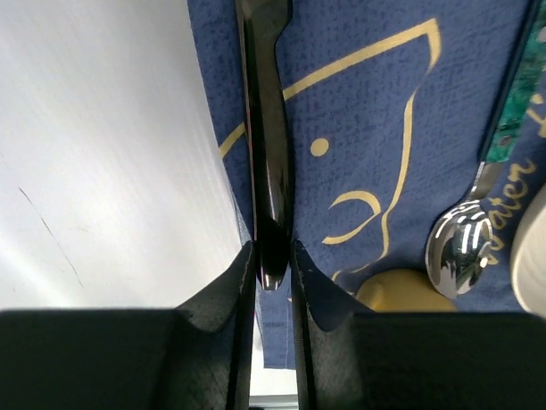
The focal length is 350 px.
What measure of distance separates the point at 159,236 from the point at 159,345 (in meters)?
0.206

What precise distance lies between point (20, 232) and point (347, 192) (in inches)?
8.44

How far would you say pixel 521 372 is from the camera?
30 mm

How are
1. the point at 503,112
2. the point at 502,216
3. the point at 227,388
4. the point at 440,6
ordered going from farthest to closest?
the point at 502,216
the point at 503,112
the point at 440,6
the point at 227,388

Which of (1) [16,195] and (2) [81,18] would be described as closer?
(2) [81,18]

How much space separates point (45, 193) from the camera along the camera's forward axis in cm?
20.7

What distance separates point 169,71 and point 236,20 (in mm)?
42

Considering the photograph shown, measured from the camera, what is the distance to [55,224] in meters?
0.225

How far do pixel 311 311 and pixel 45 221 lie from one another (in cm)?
21.5

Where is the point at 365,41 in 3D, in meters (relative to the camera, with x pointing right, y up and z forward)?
(0.037, 0.065, 0.137)

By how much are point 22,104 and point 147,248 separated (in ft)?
0.361

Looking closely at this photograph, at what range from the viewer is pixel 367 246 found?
0.213 meters

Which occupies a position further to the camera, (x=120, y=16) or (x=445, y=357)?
(x=120, y=16)

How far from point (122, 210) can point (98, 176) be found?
0.087 ft

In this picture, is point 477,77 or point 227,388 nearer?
point 227,388

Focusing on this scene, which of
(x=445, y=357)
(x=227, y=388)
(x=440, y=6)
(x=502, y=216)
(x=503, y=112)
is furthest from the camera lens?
(x=502, y=216)

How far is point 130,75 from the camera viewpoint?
0.519ft

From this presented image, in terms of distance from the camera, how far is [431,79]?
149mm

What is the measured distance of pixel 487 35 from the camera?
13.7 cm

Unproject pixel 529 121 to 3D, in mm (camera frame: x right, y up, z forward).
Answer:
(120, 39, 160)

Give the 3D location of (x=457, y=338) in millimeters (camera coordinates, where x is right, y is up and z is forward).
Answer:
(17, -12, 32)

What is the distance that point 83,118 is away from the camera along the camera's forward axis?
0.174 meters

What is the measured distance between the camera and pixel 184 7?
5.45 inches
